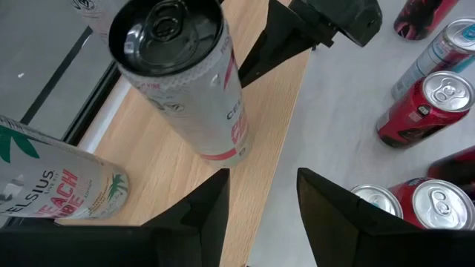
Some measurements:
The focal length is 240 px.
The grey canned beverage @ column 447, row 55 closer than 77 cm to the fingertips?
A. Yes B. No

A. Yes

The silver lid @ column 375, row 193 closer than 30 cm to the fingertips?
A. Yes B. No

A. Yes

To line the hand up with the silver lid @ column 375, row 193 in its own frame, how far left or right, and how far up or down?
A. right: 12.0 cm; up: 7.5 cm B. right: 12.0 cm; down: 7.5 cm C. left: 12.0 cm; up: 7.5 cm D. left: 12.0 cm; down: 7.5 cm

B. right: 12.0 cm; down: 7.5 cm

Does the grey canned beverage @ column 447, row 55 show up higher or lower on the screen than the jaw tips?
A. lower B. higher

B. higher

